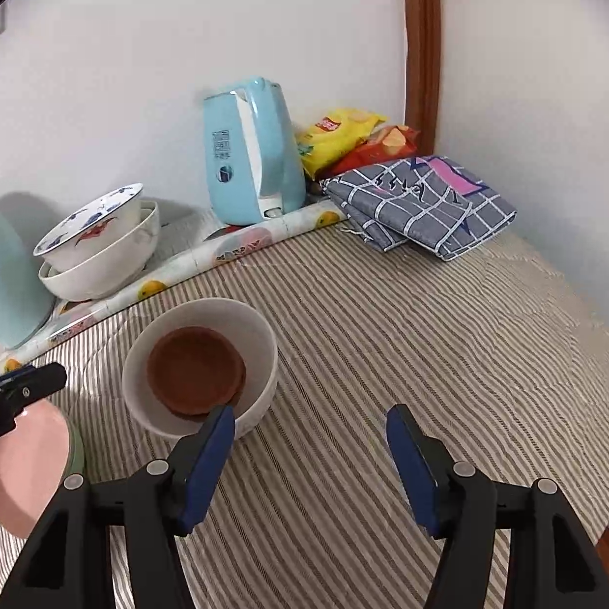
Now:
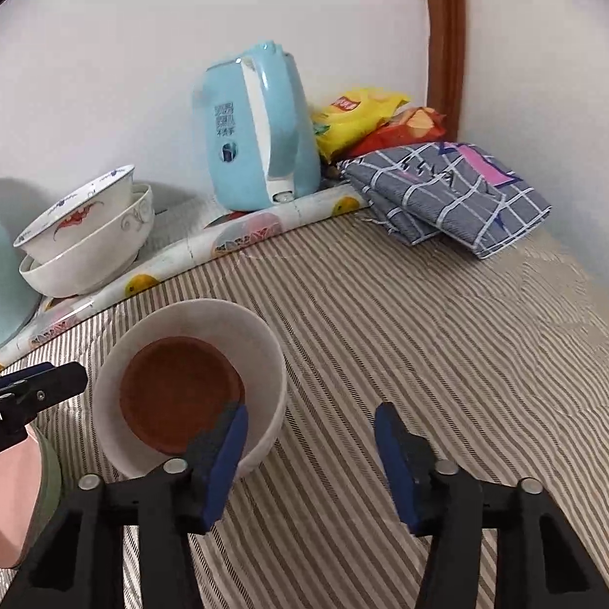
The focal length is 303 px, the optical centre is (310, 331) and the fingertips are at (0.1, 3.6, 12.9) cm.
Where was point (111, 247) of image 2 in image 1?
[126, 257]
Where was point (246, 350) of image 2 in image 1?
[246, 337]
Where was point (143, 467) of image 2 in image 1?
[166, 428]
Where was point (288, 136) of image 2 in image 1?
[276, 160]
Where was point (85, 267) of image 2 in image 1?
[103, 274]
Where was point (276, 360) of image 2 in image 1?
[270, 345]
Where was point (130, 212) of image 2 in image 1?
[142, 226]
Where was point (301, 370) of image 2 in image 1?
[289, 354]
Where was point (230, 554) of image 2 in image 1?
[233, 503]
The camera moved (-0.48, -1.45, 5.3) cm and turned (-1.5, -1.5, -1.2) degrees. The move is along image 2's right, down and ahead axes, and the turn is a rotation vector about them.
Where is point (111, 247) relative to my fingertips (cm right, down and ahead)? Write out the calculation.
Same point in image 1: (126, 257)
Lens distortion: too large to triangulate
Depth by eye ~ 24.5 cm
Right of the camera ~ -19.7 cm
Down from the camera ~ -8.3 cm
From the fingertips = (right, down, depth) - fingertips = (-19.7, -8.3, 24.5) - (0.1, 3.6, 12.9) = (-19.8, -11.9, 11.6) cm
Between the fingers? no
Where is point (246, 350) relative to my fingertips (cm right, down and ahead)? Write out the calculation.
Same point in image 1: (246, 337)
Lens distortion: small
Corrected for the turn = (246, 337) rotated by (1.5, 1.5, 1.2) degrees = (254, 328)
Parallax in y = 328 - 350 = -22 px
Pixels from centre = 328 - 331 = -3 px
Depth = (focal length * move down - pixels from centre * move ahead) / parallax = (303 * (-1.45) - (-3) * 5.3) / (-22) = (-439.35 - (-15.9)) / (-22) = -423.45 / (-22) = 19.2 cm
Right of the camera ~ -4.2 cm
Down from the camera ~ 1.3 cm
From the fingertips = (right, down, depth) - fingertips = (-4.2, 1.3, 19.2) - (0.1, 3.6, 12.9) = (-4.3, -2.3, 6.3) cm
Between the fingers? no
